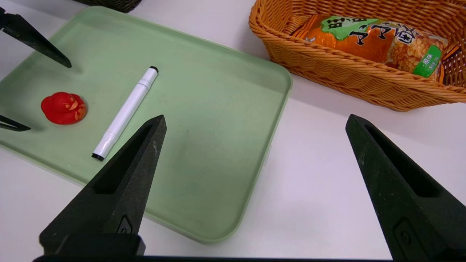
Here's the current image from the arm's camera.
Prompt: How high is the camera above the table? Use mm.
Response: 287 millimeters.

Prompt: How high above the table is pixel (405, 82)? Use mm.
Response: 83 millimeters.

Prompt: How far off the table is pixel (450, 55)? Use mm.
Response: 59 millimeters.

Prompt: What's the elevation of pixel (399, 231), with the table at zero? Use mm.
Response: 207 millimeters.

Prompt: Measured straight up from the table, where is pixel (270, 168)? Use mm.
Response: 0 millimeters.

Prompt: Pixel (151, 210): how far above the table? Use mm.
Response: 0 millimeters.

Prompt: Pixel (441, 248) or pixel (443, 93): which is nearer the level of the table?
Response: Pixel (443, 93).

